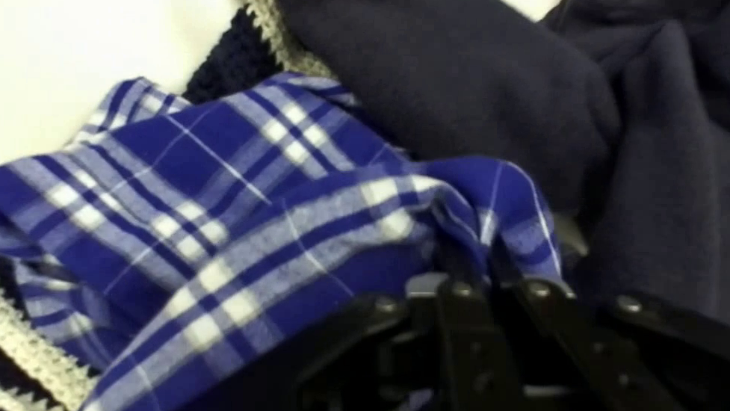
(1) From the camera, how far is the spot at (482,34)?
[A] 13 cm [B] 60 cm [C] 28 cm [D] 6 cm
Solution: C
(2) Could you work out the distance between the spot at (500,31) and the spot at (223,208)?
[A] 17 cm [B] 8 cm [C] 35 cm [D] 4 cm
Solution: A
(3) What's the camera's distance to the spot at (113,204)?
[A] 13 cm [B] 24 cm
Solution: B
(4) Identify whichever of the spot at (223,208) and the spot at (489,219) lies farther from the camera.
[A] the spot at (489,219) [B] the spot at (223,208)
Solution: B
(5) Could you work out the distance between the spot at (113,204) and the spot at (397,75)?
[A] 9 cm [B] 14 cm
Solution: B
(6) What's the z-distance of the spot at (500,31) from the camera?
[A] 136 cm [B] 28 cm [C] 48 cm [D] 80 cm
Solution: B
